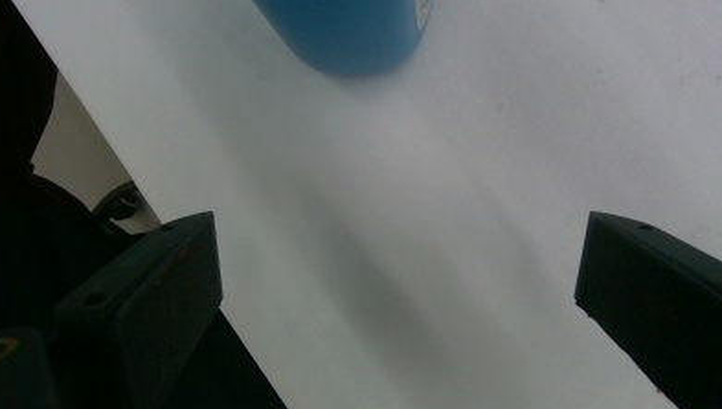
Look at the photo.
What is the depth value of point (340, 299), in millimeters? 139 millimeters
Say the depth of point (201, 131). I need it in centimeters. 14.5 centimeters
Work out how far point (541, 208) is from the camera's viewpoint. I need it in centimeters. 12.9 centimeters
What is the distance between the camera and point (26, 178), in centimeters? 32.4 centimeters
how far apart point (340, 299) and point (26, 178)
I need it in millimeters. 330 millimeters
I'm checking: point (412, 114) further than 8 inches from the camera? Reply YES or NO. NO
